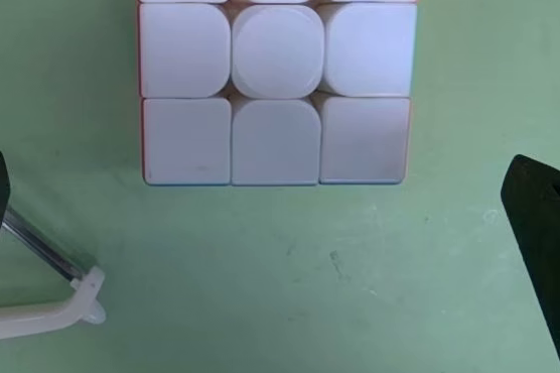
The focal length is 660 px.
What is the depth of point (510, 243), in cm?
20.1
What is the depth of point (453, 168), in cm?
19.5
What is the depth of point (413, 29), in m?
0.133
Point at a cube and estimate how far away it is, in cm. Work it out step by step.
Pixel: (276, 39)
Opposite edges: (278, 5), (278, 99)
Span in the image = 99 - 5 = 94 px
Real span ~ 1.9 cm
Distance = focal length * real span / span in the image = 660 * 1.9 / 94 = 13.3 cm
